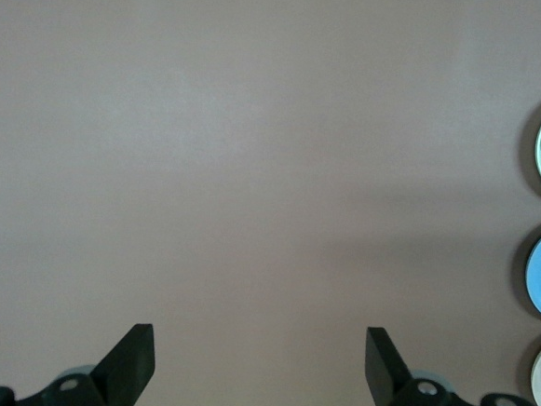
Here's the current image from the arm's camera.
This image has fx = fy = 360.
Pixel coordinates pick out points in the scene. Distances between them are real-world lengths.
Prompt: Determine the distance from the point at x=363, y=133 to the point at x=414, y=70. Round it.
Response: 5 inches.

Prompt: What is the depth value of the point at x=7, y=383? Round it.
Response: 26 inches.

Prompt: What distance is there between the point at x=122, y=5 and the point at x=7, y=383? Round it.
Response: 27 inches.

Prompt: Taking depth into account, what's the distance between the point at x=169, y=378 and the point at x=68, y=89? Round it.
Response: 21 inches.

